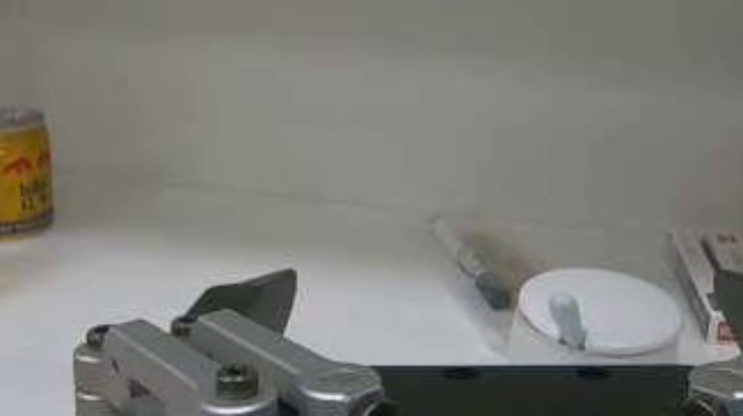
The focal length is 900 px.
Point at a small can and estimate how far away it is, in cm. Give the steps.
Location: (8, 138)
Edge pixels: (4, 108), (10, 238)
Apparent size = √((10 − 4)² + (238 − 108)²) = 130 px
Actual size ≈ 10.2 cm
Distance = focal length × actual size / apparent size = 900 × 10.2 / 130 = 70.6 cm
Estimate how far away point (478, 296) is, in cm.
65.8
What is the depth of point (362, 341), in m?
0.592
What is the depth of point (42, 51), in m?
0.811
